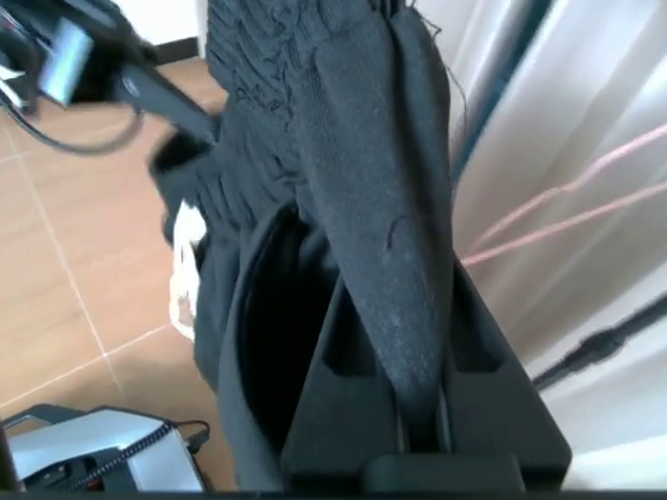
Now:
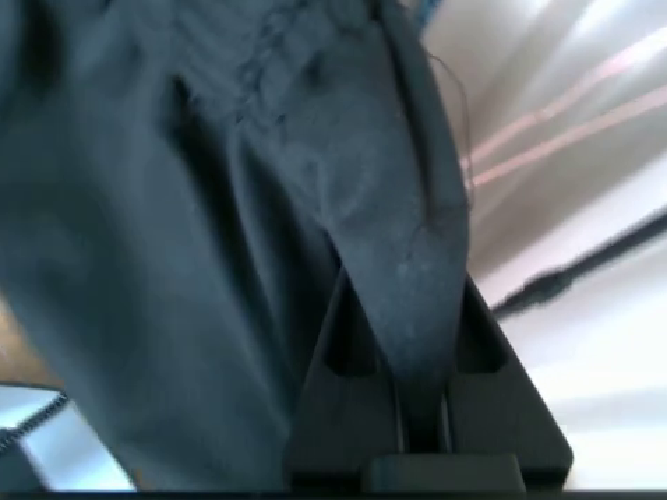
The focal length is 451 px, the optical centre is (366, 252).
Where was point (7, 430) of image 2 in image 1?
[119, 450]
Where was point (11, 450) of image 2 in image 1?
[121, 468]
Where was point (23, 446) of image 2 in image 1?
[130, 465]
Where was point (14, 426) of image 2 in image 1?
[125, 447]
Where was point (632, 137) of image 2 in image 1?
out of view
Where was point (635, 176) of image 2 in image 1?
out of view
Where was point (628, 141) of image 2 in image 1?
out of view
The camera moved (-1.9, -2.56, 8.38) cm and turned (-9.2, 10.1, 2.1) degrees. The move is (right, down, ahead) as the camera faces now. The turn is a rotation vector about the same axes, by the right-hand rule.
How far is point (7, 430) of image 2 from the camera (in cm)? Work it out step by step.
Same point in image 1: (119, 450)
Lens distortion: too large to triangulate
Depth ~ 73.6 cm
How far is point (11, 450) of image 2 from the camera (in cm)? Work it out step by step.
Same point in image 1: (121, 468)
Lens distortion: too large to triangulate
Depth ~ 73.1 cm
